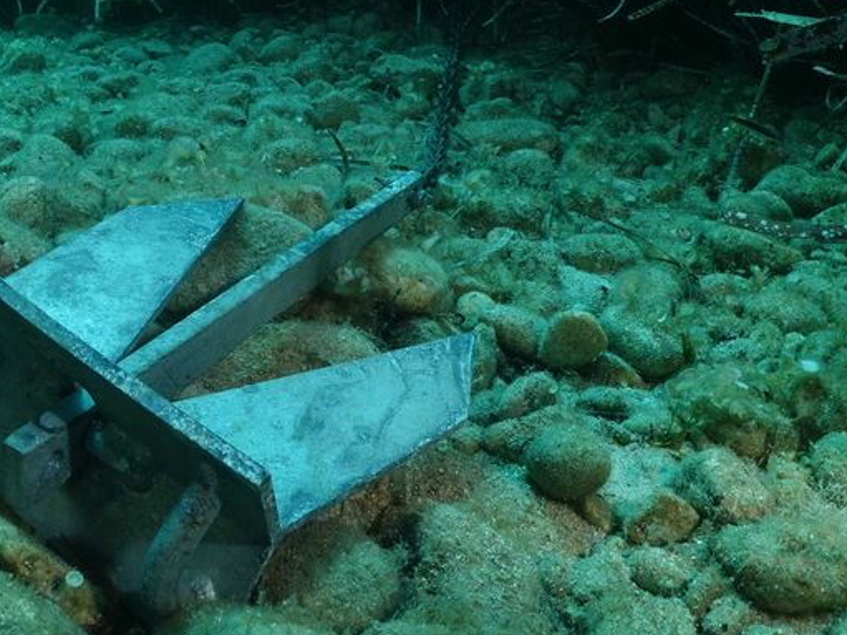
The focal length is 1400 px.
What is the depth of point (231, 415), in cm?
122.5
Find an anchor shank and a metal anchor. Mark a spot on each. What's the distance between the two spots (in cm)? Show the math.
Anchor shank: pixel (267, 290), depth ~ 140.0 cm
Metal anchor: pixel (120, 415), depth ~ 112.1 cm
Difference across the image ~ 9.5 cm
Depth difference = 140.0 - 112.1 = 27.9 cm
Total distance = sqrt(difference across the image**2 + depth difference**2) = sqrt(9.5**2 + 27.9**2) = 29.5 cm
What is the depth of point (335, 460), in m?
1.19
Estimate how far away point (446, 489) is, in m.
1.28
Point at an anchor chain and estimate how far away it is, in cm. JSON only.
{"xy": [441, 123], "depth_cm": 203.8}
